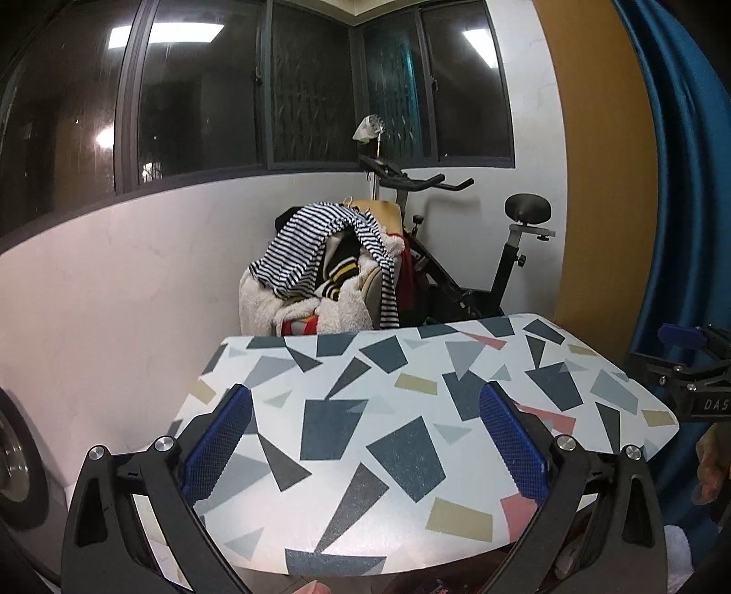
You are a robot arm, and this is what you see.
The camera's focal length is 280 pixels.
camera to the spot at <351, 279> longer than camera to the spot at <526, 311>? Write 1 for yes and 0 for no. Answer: 0
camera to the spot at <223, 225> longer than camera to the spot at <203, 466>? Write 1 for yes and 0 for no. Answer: 1
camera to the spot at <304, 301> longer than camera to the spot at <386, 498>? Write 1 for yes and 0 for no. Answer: 1
